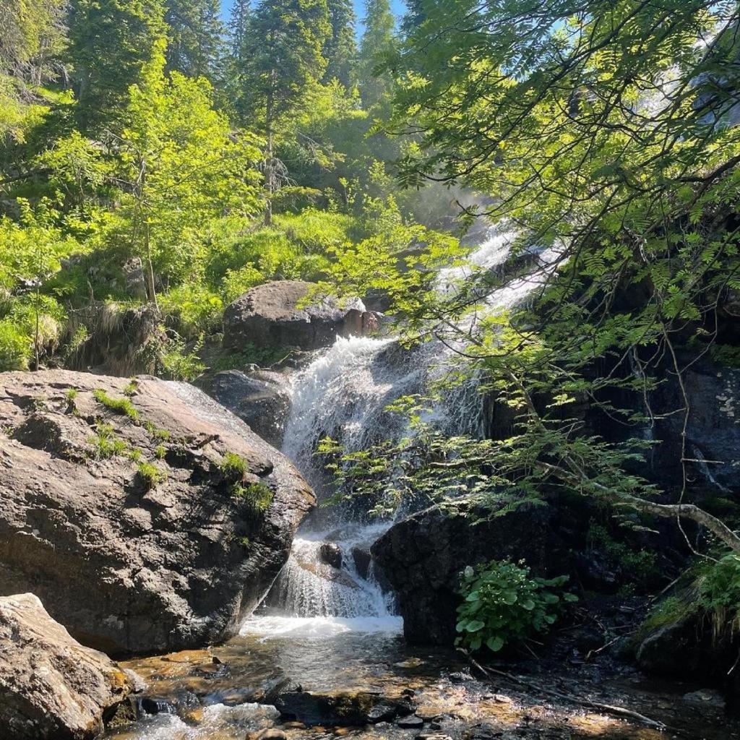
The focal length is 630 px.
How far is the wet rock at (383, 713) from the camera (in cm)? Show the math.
Edge pixels: (367, 715), (395, 713)
True size ≈ 23.7 cm
Size in pixels = √((395 - 367)² + (715 - 713)²) = 28 px
Distance = focal length · true size / size in pixels = 630 · 23.7 / 28 = 533.2 cm
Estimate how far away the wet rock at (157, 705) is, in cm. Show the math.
Edge pixels: (139, 704), (176, 709)
True size ≈ 31.7 cm
Size in pixels = √((176 - 139)² + (709 - 704)²) = 37 px
Distance = focal length · true size / size in pixels = 630 · 31.7 / 37 = 539.8 cm
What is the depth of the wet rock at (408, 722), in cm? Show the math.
Edge pixels: (396, 722), (424, 721)
True size ≈ 22.2 cm
Size in pixels = √((424 - 396)² + (722 - 721)²) = 28 px
Distance = focal length · true size / size in pixels = 630 · 22.2 / 28 = 499.5 cm
